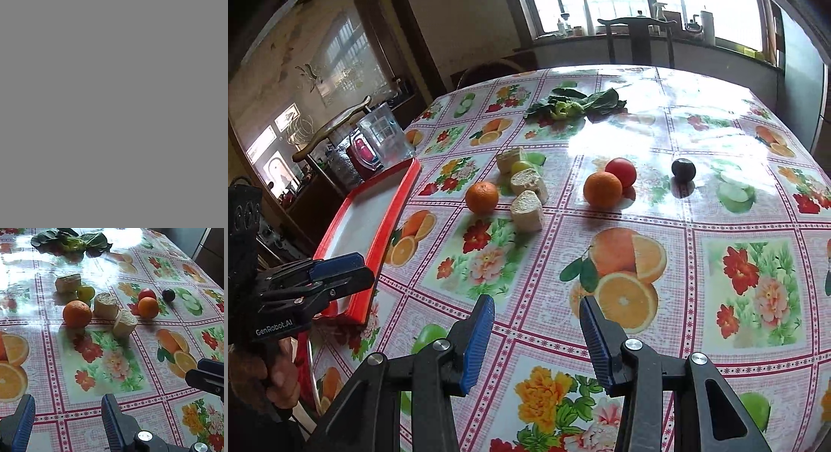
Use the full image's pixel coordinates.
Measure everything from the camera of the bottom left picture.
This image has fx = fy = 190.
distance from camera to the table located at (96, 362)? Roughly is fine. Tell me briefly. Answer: 22 cm or so.
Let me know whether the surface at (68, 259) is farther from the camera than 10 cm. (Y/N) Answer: Y.
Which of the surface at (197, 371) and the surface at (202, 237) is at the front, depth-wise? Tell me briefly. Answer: The surface at (197, 371) is nearer the lens.
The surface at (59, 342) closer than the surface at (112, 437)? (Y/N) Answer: N.
